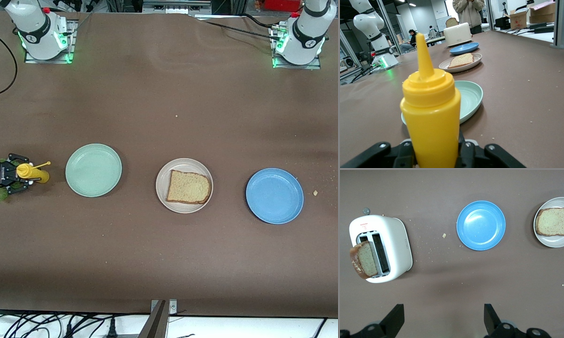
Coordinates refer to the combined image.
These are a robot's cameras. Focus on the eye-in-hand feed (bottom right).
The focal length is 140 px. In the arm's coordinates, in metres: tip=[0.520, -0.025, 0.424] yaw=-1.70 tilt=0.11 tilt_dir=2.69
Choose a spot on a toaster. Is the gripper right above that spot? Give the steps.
Toaster: at (397, 241)
Where the gripper would land: (454, 251)
Gap right in the picture ~ -0.192 m
Gap up in the picture ~ 0.055 m
Picture right, in the arm's axes = (cos(yaw), sin(yaw)) = (cos(-1.70), sin(-1.70)) = (-0.129, -0.992)
Picture up, in the arm's axes = (-sin(yaw), cos(yaw)) = (0.992, -0.129)
Move = gap right * picture right + gap up * picture up = -0.192 * (-0.129, -0.992) + 0.055 * (0.992, -0.129) = (0.079, 0.183) m
Goal = tip + move = (0.520, -0.025) + (0.079, 0.183) = (0.599, 0.158) m
Length of the move = sqrt(0.079**2 + 0.183**2) = 0.199 m
Lined up (within 0.02 m)? 0.199 >= 0.02, so no
